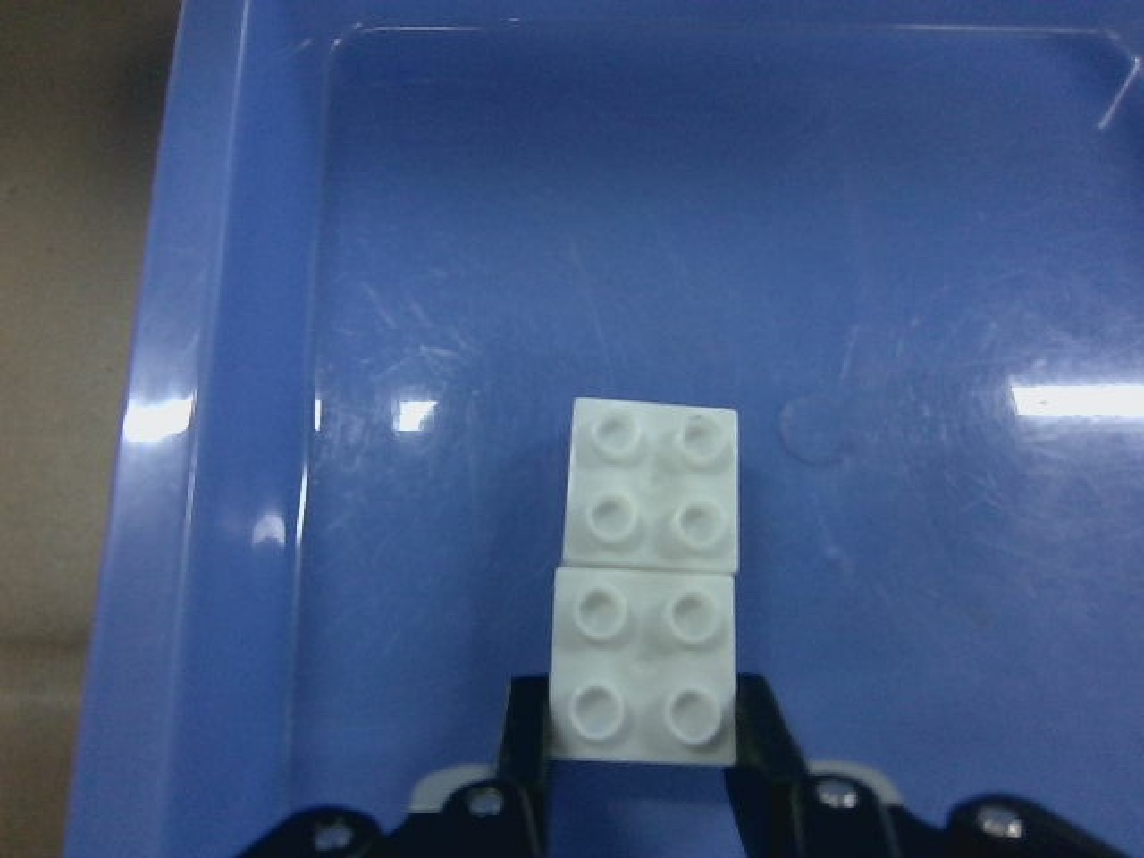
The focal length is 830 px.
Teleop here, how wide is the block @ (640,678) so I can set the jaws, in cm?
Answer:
3.1 centimetres
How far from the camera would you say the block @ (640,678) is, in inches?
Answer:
5.5 inches
